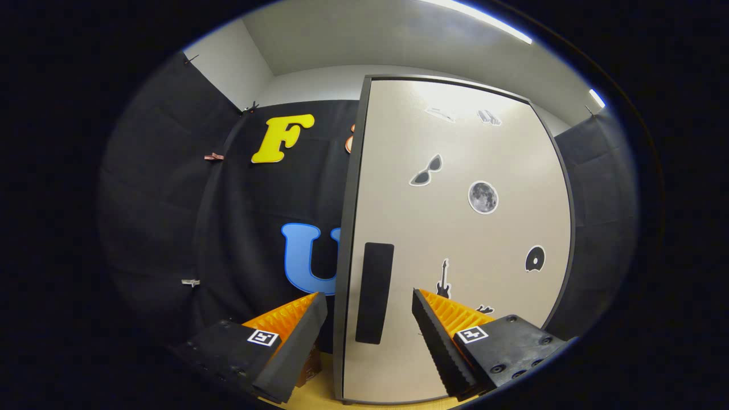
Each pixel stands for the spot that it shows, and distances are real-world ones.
The segment joining the spot at pixel (396, 283) and the spot at pixel (425, 134) has a length of 20.5 cm.
Of the spot at pixel (425, 134) and the spot at pixel (396, 283), the one with the larger depth is the spot at pixel (425, 134).
Between the spot at pixel (292, 336) and the spot at pixel (249, 168), the greater distance from the camera belongs to the spot at pixel (249, 168).
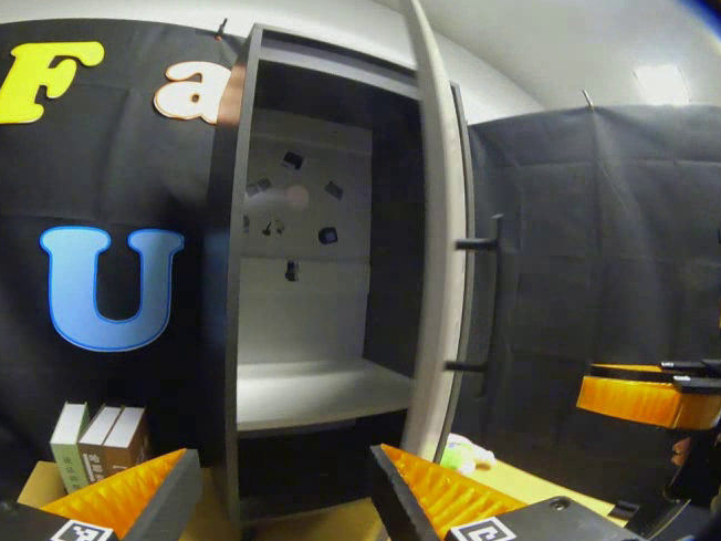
The segment joining the spot at pixel (564, 175) and the spot at pixel (515, 401) has a length of 91.8 cm.
Of the spot at pixel (564, 175) and the spot at pixel (59, 516), the one with the larger depth is the spot at pixel (564, 175).
Between the spot at pixel (515, 401) and the spot at pixel (102, 363), the greater distance from the camera belongs to the spot at pixel (515, 401).
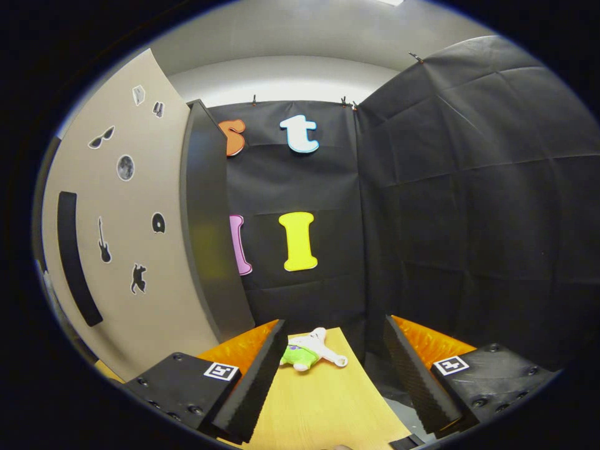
The segment joining the spot at pixel (294, 99) and the spot at pixel (205, 166) has a length of 77.1 cm.
Of the spot at pixel (294, 99) and the spot at pixel (417, 214), the one with the larger depth is the spot at pixel (294, 99).
Between the spot at pixel (217, 165) and the spot at pixel (370, 261), the greater distance from the camera belongs to the spot at pixel (370, 261).
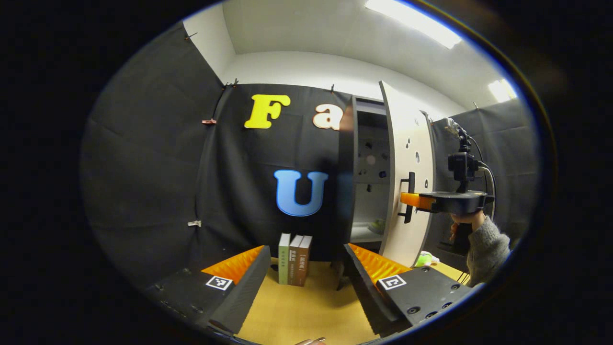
The segment joining the spot at pixel (376, 120) and the spot at pixel (300, 230) has a length of 84.4 cm.
Of the spot at pixel (333, 120) and the spot at pixel (357, 63), the one with the larger depth is the spot at pixel (357, 63).
Between the spot at pixel (376, 120) and the spot at pixel (322, 104), the greater distance from the camera belongs to the spot at pixel (322, 104).
